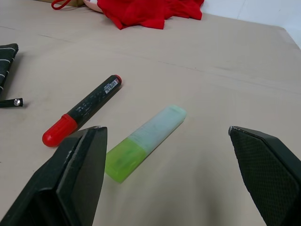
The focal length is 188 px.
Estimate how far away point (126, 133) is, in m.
0.19
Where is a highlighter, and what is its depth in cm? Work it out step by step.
Pixel: (145, 142)
Edges: (134, 131), (153, 150)
Size in pixels = √((153 − 134)² + (150 − 131)²) = 27 px
Physical size ≈ 2.6 cm
Depth = focal length × physical size / size in pixels = 188 × 2.6 / 27 = 18.1 cm
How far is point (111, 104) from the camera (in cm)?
21.8
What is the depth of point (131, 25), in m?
0.43
